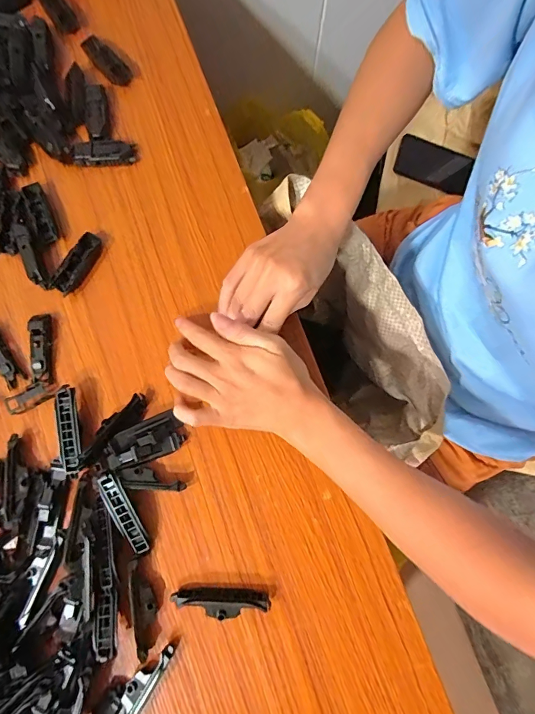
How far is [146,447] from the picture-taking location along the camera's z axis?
338 mm

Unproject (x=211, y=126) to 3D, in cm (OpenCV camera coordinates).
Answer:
(-6.1, -24.2, 41.0)

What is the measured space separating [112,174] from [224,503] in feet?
1.143

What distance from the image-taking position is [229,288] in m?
0.345

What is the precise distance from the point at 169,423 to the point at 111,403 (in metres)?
0.061

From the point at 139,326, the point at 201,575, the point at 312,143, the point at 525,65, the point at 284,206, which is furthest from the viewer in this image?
the point at 312,143

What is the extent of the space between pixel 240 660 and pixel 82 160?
48.9 centimetres

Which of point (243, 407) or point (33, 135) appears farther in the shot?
point (33, 135)

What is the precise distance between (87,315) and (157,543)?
0.223 m

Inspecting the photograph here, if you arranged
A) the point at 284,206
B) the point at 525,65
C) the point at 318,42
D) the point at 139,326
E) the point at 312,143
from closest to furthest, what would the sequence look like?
the point at 525,65 < the point at 139,326 < the point at 284,206 < the point at 318,42 < the point at 312,143

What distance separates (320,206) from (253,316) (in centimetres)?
10.6

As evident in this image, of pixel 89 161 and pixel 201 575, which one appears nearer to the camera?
pixel 201 575

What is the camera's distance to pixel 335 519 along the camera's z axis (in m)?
0.350

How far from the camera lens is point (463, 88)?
1.104 ft

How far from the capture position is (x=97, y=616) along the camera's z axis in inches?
12.07

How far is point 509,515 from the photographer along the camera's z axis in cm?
103.0

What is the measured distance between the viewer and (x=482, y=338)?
38.8 cm

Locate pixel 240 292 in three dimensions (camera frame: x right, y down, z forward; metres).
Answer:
(-0.025, -0.056, 0.337)

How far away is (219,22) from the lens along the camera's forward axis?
0.645 metres

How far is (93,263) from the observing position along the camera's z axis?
0.376 metres

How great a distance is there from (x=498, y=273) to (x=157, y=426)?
28.9 cm

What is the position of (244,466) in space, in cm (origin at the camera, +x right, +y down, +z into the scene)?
(-2.3, 9.9, 35.3)

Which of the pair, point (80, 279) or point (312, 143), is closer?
point (80, 279)
